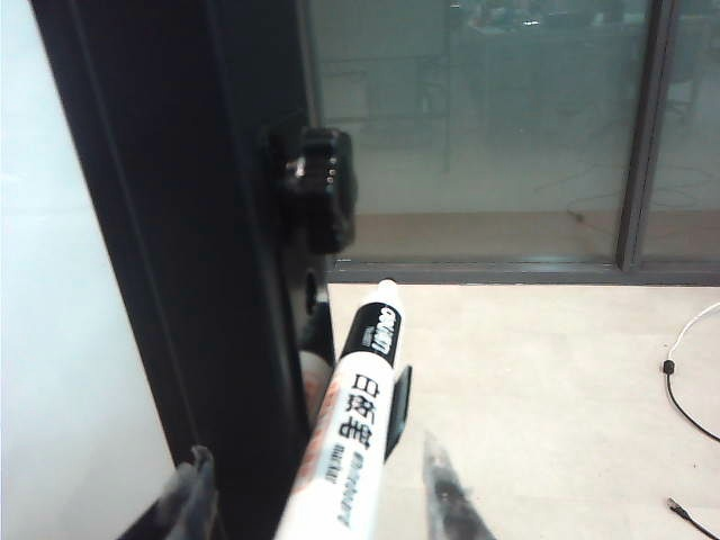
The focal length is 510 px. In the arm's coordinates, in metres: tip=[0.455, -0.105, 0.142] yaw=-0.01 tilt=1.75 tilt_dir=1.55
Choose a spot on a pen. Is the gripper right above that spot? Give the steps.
Pen: at (358, 432)
Spot straight below the gripper: (318, 467)
Offset right in the picture ≈ 0.007 m
Offset up in the picture ≈ 0.004 m
Picture right, in the arm's axes = (cos(yaw), sin(yaw)) = (cos(-0.01), sin(-0.01)) = (1.000, -0.010)
Picture up, in the arm's axes = (-sin(yaw), cos(yaw)) = (0.010, 1.000)
Move = offset right × picture right + offset up × picture up = 0.007 × (1.000, -0.010) + 0.004 × (0.010, 1.000) = (0.007, 0.004) m
New position = tip + move = (0.455, -0.105) + (0.007, 0.004) = (0.462, -0.101) m
Length of the move = √(0.007² + 0.004²) = 0.008 m
Lined up (within 0.02 m)? 0.008 < 0.02, so yes
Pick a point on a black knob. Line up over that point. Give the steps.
Black knob: at (321, 186)
Spot straight below the gripper: (318, 467)
Offset right in the picture ≈ 0.004 m
Offset up in the picture ≈ 0.007 m
Picture right, in the arm's axes = (cos(yaw), sin(yaw)) = (cos(-0.01), sin(-0.01)) = (1.000, -0.010)
Picture up, in the arm's axes = (-sin(yaw), cos(yaw)) = (0.010, 1.000)
Move = offset right × picture right + offset up × picture up = 0.004 × (1.000, -0.010) + 0.007 × (0.010, 1.000) = (0.004, 0.007) m
New position = tip + move = (0.455, -0.105) + (0.004, 0.007) = (0.459, -0.098) m
Length of the move = √(0.004² + 0.007²) = 0.008 m
Lined up before the move (within 0.02 m)? 0.008 < 0.02, so yes
